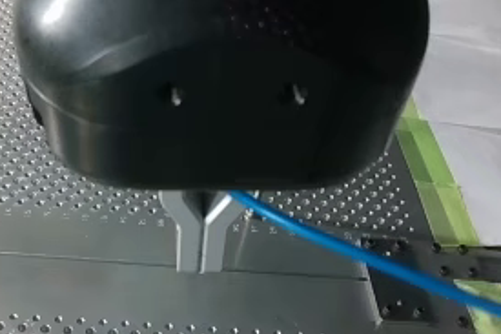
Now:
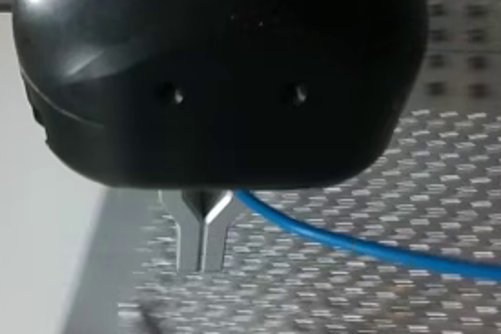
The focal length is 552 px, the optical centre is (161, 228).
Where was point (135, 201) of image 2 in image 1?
out of view
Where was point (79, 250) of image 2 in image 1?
out of view
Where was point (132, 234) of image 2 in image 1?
out of view
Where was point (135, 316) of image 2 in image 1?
out of view
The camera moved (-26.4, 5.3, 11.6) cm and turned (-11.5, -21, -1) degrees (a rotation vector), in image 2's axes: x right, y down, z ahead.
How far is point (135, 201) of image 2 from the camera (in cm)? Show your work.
Match in image 1: out of view, so can't triangulate
Depth ≈ 45.5 cm
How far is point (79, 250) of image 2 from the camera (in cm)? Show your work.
Match in image 1: out of view, so can't triangulate
Depth ≈ 44.6 cm
